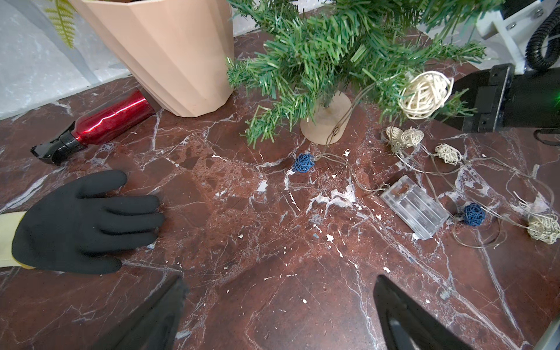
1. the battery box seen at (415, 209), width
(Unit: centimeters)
5.4 centimeters.
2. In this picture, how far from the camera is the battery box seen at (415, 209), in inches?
11.1 inches.
